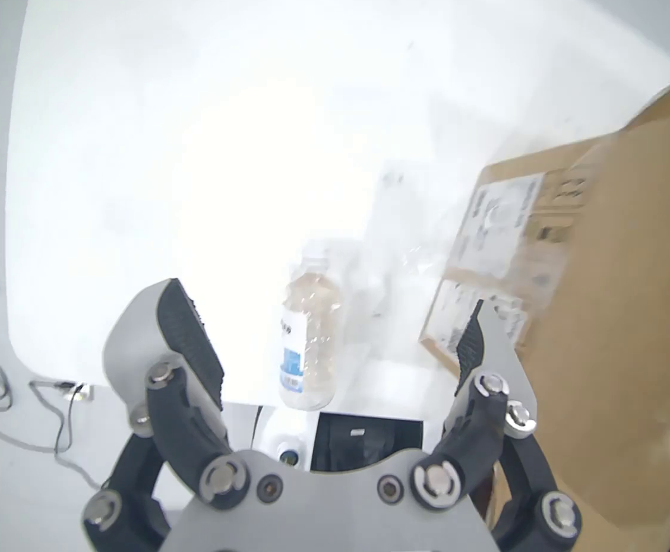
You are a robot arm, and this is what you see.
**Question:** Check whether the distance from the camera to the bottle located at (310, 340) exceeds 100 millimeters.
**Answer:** Yes

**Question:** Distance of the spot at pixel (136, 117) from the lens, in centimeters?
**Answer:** 28.0 centimeters

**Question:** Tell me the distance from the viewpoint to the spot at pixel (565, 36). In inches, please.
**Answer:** 13.1 inches

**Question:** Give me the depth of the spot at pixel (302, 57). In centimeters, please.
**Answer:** 29.6 centimeters

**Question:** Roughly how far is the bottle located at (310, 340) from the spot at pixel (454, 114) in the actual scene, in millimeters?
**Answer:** 307 millimeters

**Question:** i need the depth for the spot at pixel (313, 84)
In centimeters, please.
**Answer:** 30.2 centimeters

